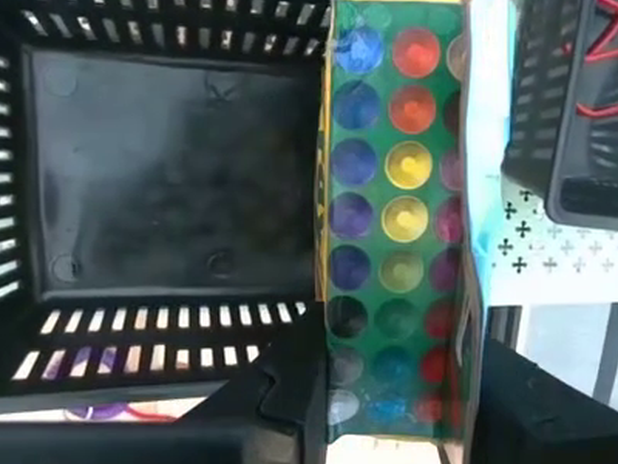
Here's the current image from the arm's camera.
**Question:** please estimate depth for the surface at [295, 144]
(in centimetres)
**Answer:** It's 18.4 centimetres away.

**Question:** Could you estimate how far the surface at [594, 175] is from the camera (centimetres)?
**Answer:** The depth is 21.5 centimetres.

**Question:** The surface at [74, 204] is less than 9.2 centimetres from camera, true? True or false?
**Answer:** false

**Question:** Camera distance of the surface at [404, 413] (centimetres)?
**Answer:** The surface at [404, 413] sits about 8.3 centimetres away.

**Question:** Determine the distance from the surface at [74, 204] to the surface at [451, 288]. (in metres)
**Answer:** I'd say 0.140 metres.

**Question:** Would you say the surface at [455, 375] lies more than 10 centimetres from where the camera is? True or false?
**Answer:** false

